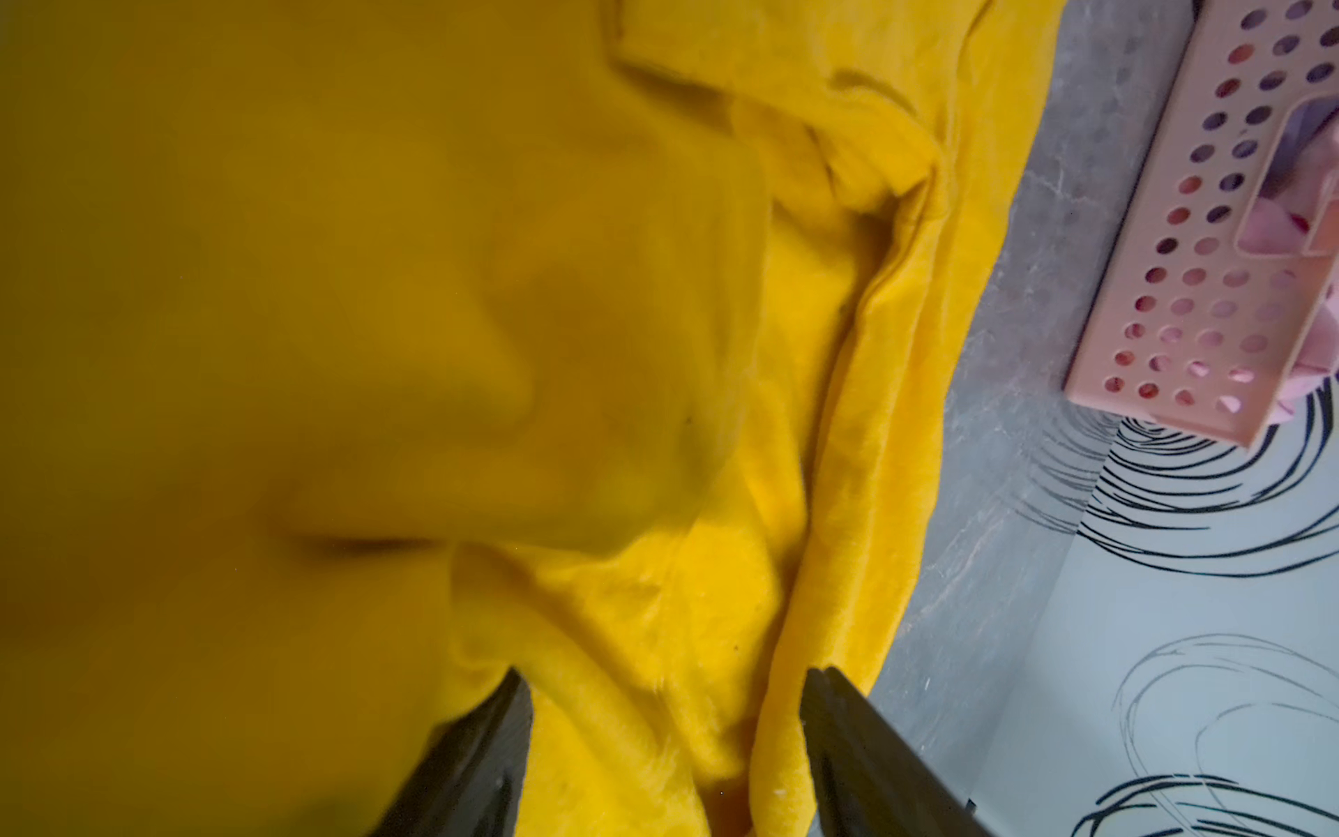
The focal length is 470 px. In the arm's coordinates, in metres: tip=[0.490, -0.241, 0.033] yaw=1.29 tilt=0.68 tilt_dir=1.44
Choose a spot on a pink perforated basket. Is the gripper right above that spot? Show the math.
Pink perforated basket: at (1189, 275)
Going straight down, the gripper lands at: (622, 635)
Error right in the picture ≈ 0.344 m
Error up in the picture ≈ 0.056 m
Picture right, in the arm's axes = (cos(yaw), sin(yaw)) = (cos(1.29), sin(1.29)) = (0.277, 0.961)
Picture up, in the arm's axes = (-sin(yaw), cos(yaw)) = (-0.961, 0.277)
Move = error right * picture right + error up * picture up = 0.344 * (0.277, 0.961) + 0.056 * (-0.961, 0.277) = (0.041, 0.346) m
New position = tip + move = (0.490, -0.241) + (0.041, 0.346) = (0.531, 0.105) m
Length of the move = sqrt(0.041^2 + 0.346^2) = 0.348 m
Lined up (within 0.02 m)? 0.348 >= 0.02, so no
